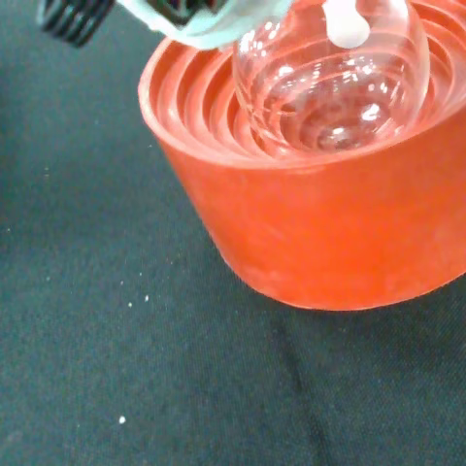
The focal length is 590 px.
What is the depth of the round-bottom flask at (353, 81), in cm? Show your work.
True span ≈ 4.8 cm
Opposite edges: (235, 81), (428, 81)
Apparent span = 428 - 235 = 193 px
Distance from the camera = focal length · true span / apparent span = 590 · 4.8 / 193 = 14.7 cm
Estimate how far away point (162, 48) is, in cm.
16.0
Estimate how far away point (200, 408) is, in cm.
14.0
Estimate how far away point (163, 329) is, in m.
0.159
